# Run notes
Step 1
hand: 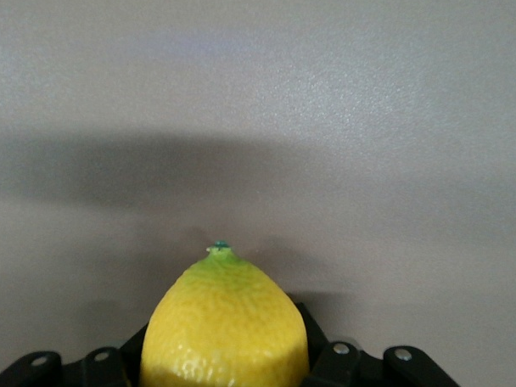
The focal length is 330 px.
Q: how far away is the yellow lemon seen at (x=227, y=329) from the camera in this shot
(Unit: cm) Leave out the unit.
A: 9.9
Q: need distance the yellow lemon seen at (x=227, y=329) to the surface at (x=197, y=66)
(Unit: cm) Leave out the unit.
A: 10.1
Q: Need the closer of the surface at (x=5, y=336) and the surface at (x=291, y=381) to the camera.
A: surface at (x=291, y=381)
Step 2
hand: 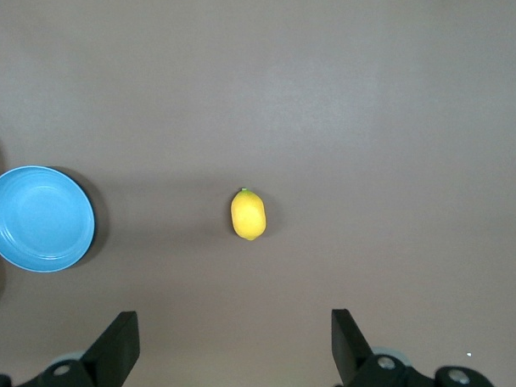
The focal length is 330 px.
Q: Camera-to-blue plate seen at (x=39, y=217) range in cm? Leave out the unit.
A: 59.7
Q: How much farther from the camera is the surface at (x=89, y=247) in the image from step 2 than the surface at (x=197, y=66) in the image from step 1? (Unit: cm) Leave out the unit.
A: 48.3
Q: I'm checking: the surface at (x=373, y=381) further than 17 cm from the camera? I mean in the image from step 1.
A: No
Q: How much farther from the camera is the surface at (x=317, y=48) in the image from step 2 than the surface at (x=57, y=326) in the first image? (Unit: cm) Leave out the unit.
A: 41.4
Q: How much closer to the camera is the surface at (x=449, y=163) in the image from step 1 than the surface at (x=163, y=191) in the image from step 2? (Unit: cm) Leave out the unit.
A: 46.1
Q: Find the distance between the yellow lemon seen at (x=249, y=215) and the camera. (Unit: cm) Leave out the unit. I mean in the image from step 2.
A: 55.2
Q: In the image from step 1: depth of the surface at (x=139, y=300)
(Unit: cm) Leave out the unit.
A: 15.1
